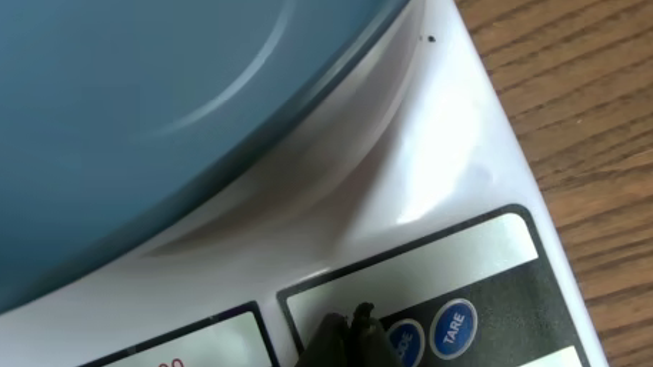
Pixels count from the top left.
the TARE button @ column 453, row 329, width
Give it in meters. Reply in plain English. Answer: My estimate is 0.011 metres.
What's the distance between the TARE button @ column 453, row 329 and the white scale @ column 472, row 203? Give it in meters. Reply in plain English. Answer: Around 0.032 metres, point to point.
